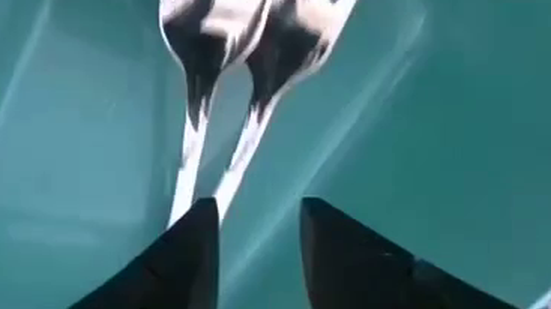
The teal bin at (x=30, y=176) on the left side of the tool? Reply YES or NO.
YES.
